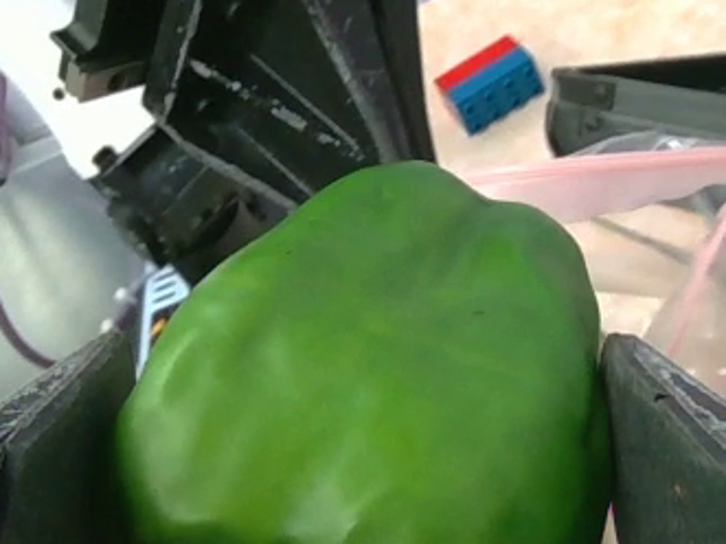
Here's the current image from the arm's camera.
Prompt: how far pixel (284, 229) from pixel (387, 437)
Measure in centimeters. A rough figure will do. Leave out the unit.
Response: 4

Prompt: how far pixel (569, 150) from pixel (246, 123)
Measure in centimeters. A rough figure will do. Leave out the unit.
Response: 18

Prompt: how far pixel (349, 117) from pixel (387, 391)
Measure in centimeters. A rough figure will do. Leave out the unit.
Response: 12

Prompt: Tell me the distance between the camera and pixel (327, 363). Measure in centimeters. A rough figure will do. Leave out the unit.
Response: 12

